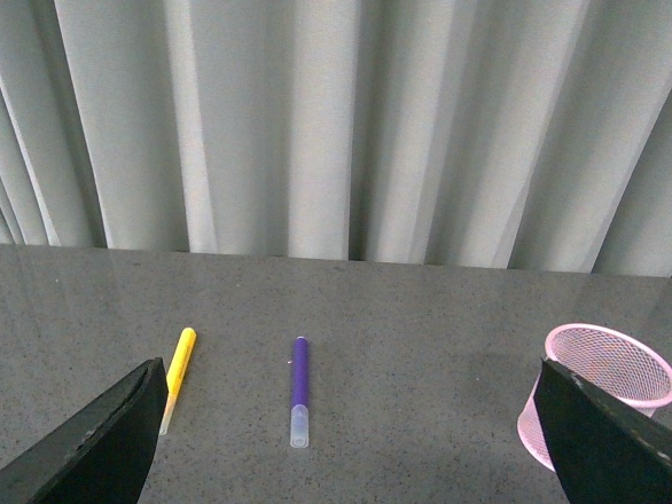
(1) Which way, rightward or leftward in the camera's view, must the purple pen seen at (299, 387) be slid to knock into the cup seen at (603, 357)?
[A] rightward
[B] leftward
Solution: [A]
(2) Does nudging the purple pen seen at (299, 387) toward the right edge of the picture mean closing in on the cup seen at (603, 357) sideways?
[A] no
[B] yes
Solution: [B]
